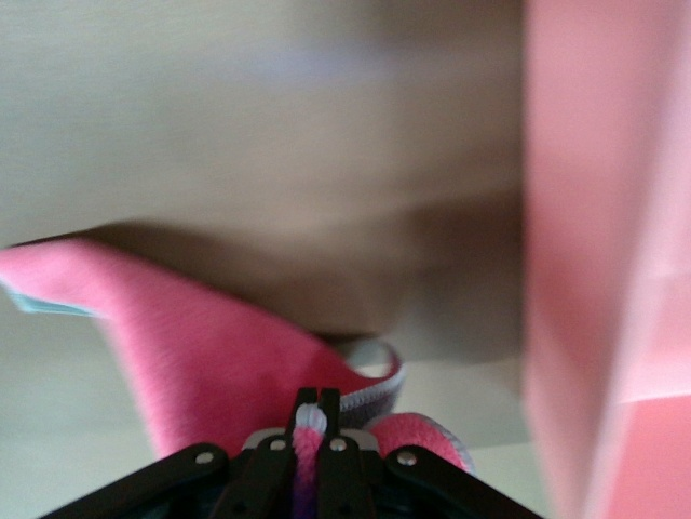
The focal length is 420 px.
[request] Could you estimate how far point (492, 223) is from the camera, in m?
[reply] 0.195 m
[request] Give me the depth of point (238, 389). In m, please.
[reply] 0.151 m
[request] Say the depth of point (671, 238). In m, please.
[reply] 0.195 m
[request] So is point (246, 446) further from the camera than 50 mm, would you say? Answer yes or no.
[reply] yes
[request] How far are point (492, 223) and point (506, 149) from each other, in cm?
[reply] 3.6 cm
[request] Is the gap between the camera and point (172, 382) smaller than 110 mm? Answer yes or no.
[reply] no
